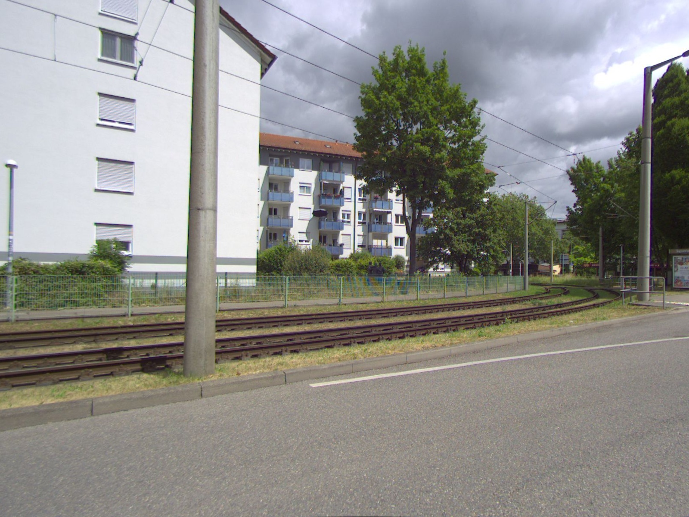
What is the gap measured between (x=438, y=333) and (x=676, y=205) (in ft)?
82.8

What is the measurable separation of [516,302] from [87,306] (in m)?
16.4

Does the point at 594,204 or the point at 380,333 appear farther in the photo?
the point at 594,204

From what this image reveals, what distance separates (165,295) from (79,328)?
554cm

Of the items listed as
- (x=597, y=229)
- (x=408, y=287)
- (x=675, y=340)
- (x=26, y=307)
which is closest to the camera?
(x=675, y=340)

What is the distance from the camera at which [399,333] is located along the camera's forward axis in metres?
9.28

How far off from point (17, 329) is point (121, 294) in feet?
16.7

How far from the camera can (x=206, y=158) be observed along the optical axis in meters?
5.49

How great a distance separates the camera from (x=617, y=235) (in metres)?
46.7

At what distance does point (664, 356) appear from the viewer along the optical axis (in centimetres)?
664

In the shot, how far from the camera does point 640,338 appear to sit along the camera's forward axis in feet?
27.5

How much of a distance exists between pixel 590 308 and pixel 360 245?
37829 mm

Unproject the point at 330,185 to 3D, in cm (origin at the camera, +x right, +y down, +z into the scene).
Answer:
(-161, -839, 5072)

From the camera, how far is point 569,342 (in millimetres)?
7923

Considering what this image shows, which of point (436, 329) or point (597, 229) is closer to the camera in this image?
point (436, 329)

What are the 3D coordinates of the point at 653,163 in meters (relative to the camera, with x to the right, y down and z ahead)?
(20.03, -5.88, 26.48)

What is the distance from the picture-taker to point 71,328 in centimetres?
1011

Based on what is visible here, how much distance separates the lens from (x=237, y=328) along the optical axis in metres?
10.3

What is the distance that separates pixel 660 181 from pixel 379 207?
104 feet

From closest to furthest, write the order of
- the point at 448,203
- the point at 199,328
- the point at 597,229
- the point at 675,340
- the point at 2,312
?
the point at 199,328, the point at 675,340, the point at 2,312, the point at 448,203, the point at 597,229

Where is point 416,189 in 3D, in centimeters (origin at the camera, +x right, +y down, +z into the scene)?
(428, -391, 2486)

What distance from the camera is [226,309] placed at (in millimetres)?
13634

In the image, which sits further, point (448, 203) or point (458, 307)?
point (448, 203)
